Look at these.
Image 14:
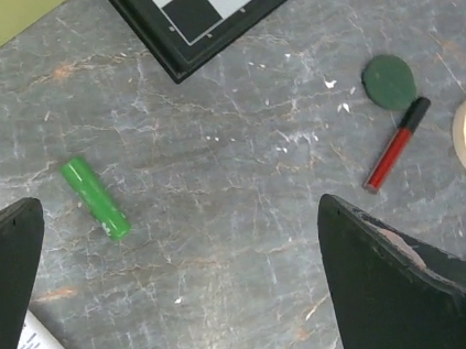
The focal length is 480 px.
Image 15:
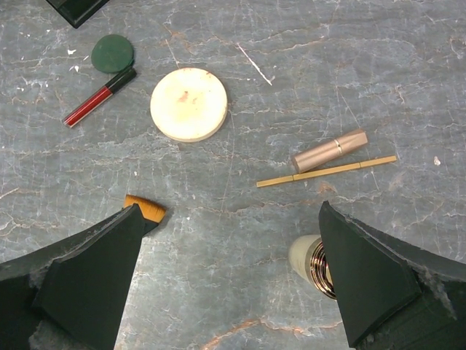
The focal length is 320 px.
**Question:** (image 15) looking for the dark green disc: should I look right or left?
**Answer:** left

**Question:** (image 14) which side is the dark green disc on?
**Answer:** right

